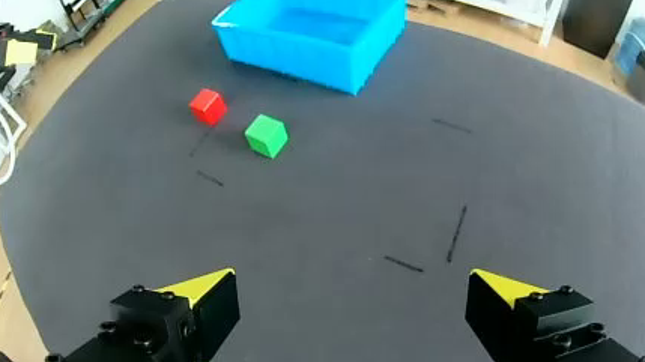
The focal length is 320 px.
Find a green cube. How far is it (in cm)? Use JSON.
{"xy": [268, 137], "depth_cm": 31.5}
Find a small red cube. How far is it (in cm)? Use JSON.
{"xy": [208, 107], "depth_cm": 34.6}
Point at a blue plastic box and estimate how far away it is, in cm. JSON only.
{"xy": [322, 29], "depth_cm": 45.0}
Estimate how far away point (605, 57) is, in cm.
138.7
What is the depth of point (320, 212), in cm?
29.6
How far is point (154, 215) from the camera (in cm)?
30.0
